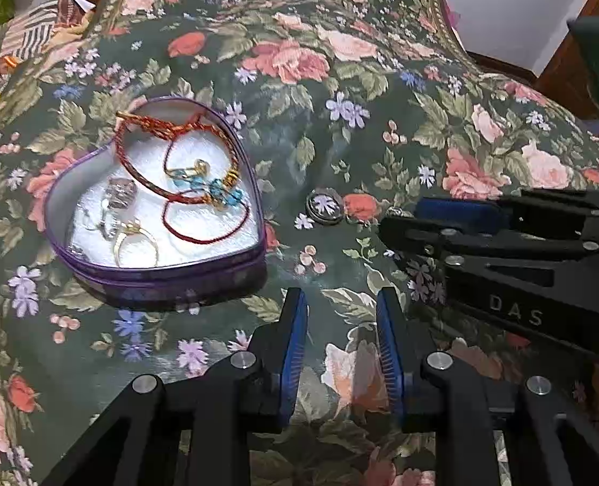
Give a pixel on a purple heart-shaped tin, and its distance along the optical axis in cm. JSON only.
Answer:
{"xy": [91, 186], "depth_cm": 13.0}

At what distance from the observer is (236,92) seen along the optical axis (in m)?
0.19

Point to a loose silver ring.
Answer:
(324,206)

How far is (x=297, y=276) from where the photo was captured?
0.15 metres

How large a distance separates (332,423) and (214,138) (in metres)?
0.14

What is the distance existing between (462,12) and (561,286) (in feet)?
6.36

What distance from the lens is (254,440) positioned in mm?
111

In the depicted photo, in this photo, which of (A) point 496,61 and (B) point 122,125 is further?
(A) point 496,61

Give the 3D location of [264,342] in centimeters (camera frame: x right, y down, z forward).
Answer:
(-1.1, 2.9, 9.3)

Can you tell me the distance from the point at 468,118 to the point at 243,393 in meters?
0.25

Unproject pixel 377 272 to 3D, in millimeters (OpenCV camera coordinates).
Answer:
(39, 15, 162)

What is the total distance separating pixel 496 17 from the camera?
4.348 feet

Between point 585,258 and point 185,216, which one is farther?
point 185,216

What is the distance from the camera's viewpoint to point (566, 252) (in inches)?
3.56

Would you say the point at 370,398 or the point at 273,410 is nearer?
the point at 273,410

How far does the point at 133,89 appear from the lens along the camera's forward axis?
0.612ft

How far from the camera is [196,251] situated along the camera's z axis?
12.6 cm

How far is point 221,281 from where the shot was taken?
0.14 metres

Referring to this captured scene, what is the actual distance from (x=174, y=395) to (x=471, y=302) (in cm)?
9.5
